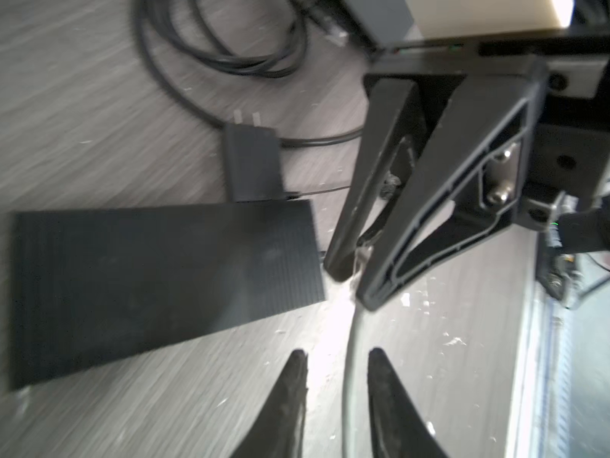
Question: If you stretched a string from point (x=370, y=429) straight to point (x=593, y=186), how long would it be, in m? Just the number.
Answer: 0.104

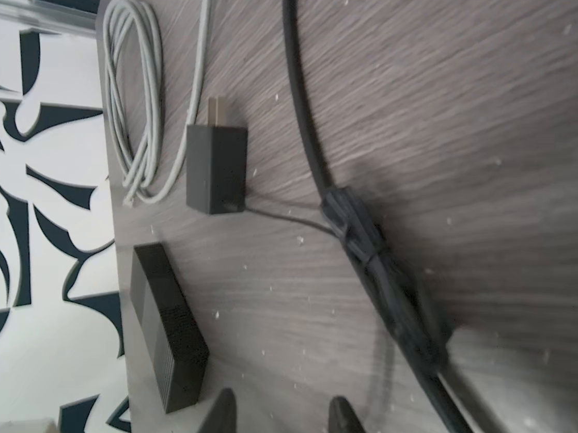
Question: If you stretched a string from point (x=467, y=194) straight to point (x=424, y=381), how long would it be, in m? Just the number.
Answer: 0.057

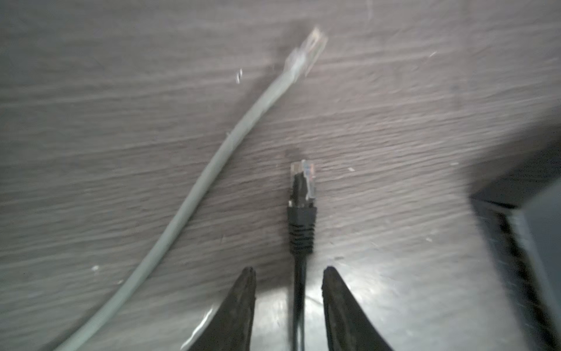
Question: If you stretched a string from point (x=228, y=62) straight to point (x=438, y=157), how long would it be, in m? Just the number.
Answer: 0.130

